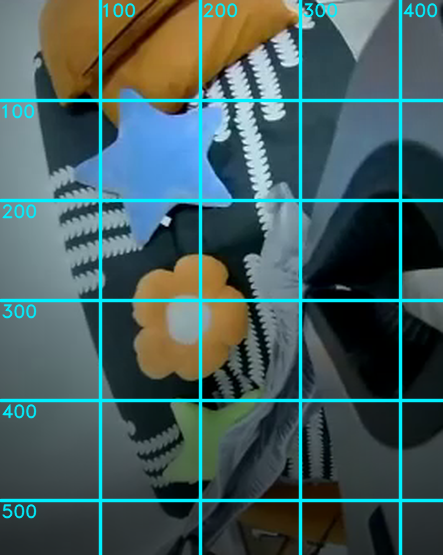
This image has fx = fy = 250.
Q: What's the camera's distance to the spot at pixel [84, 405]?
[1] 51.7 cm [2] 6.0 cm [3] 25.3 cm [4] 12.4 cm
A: [1] 51.7 cm
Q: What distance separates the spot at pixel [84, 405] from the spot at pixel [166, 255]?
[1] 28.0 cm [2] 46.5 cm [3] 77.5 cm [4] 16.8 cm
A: [2] 46.5 cm
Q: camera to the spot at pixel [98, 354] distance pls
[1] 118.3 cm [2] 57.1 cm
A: [2] 57.1 cm
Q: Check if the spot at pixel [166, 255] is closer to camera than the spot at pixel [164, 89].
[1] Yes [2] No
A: [2] No
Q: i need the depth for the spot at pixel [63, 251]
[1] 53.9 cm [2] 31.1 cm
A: [1] 53.9 cm
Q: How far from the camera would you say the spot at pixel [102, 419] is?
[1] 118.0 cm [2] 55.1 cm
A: [2] 55.1 cm
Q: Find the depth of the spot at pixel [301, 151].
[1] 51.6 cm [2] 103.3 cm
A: [1] 51.6 cm
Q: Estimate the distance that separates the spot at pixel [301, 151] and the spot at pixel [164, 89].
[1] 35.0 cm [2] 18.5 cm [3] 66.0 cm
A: [1] 35.0 cm
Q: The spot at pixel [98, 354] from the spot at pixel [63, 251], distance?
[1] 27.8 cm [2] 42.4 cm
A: [1] 27.8 cm
